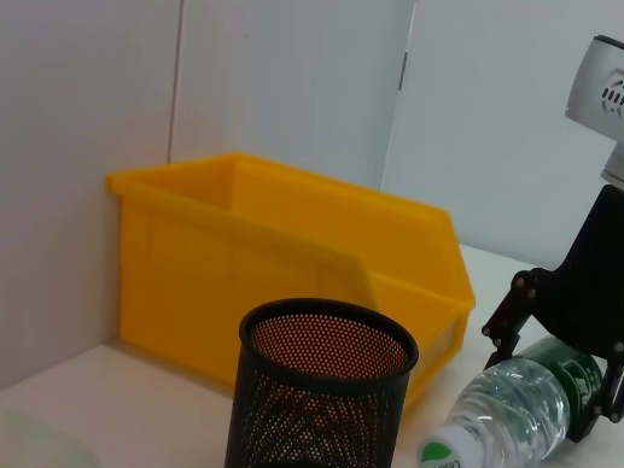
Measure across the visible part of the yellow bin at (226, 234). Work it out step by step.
Actual size ≈ 24.0 cm
Opposite edges: (121, 257), (472, 293)
Size in pixels = √((472 − 121)² + (293 − 257)²) = 353 px
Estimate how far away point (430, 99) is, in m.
0.853
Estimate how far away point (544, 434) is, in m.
0.402
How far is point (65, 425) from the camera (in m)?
0.416
